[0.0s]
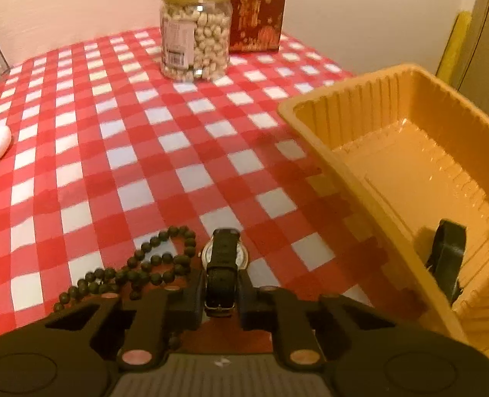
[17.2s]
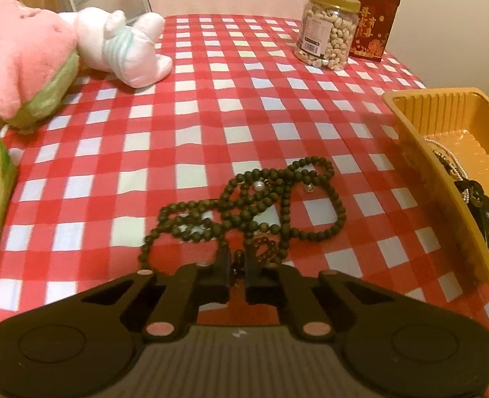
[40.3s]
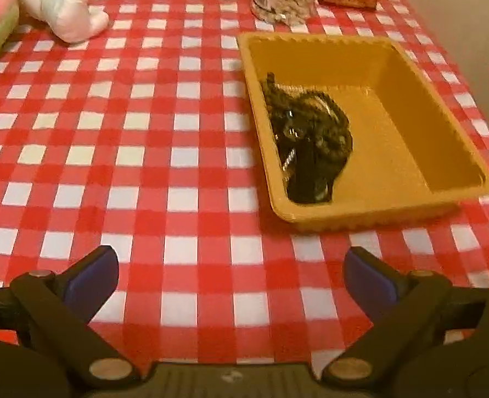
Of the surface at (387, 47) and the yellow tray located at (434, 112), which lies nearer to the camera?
The yellow tray located at (434, 112)
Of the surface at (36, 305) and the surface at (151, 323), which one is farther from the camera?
The surface at (151, 323)
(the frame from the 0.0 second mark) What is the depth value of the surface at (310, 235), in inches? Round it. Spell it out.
Nine inches
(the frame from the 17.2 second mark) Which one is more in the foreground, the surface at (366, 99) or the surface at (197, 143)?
The surface at (197, 143)
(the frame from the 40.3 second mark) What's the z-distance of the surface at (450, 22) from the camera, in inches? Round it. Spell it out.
Thirty-six inches
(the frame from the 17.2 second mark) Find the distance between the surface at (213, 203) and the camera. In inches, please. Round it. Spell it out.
Nine inches
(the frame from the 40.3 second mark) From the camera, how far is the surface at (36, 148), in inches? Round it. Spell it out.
Sixteen inches
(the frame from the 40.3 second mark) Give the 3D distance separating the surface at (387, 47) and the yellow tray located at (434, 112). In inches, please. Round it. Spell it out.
Five inches
